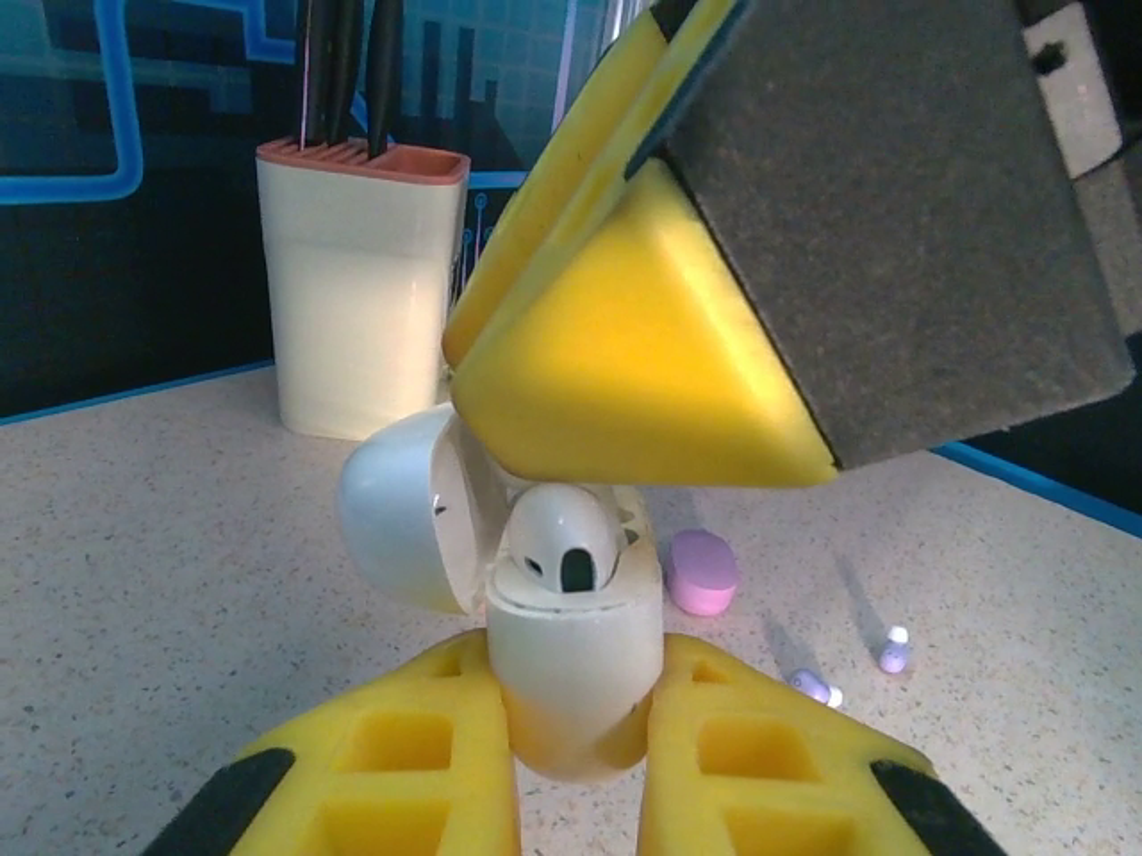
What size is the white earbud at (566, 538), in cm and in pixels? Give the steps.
Physical size ≈ 1.3 cm
Edge pixels: (509, 538), (620, 538)
Size in pixels = 620 - 509 = 111 px
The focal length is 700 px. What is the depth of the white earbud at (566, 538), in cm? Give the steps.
Distance = focal length · physical size / size in pixels = 700 · 1.3 / 111 = 8.2 cm
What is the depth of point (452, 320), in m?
0.11
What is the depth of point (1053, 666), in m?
0.42
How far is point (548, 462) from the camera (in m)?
0.08
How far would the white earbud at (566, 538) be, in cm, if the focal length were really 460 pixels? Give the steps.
Distance = focal length · physical size / size in pixels = 460 · 1.3 / 111 = 5.4 cm
